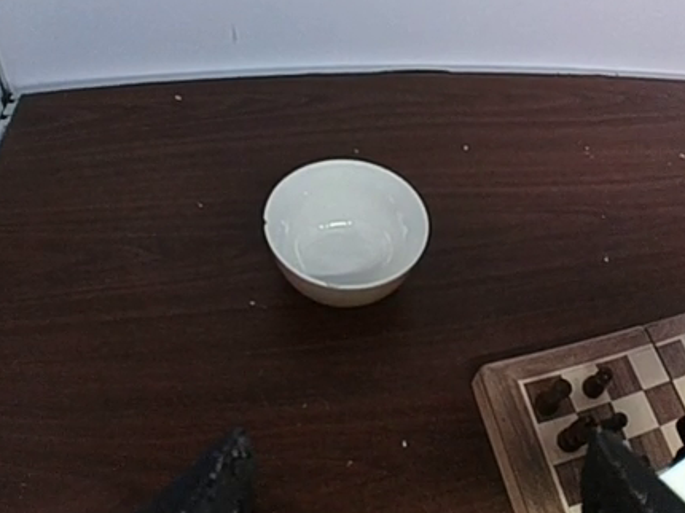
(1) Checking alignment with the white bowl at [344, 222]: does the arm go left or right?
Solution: left
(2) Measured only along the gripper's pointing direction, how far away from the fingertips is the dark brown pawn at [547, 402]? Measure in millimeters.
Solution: ~175mm
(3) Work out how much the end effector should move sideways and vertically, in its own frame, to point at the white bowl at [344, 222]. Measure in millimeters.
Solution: left 59mm / down 115mm
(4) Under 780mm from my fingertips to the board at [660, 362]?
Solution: yes
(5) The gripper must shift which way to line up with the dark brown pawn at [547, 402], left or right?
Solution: right
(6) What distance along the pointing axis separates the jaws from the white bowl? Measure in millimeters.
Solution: ~307mm
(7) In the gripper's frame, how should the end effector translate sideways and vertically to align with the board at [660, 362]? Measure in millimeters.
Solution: right 186mm / down 190mm
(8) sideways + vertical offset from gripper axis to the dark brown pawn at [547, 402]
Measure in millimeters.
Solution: right 85mm / down 179mm
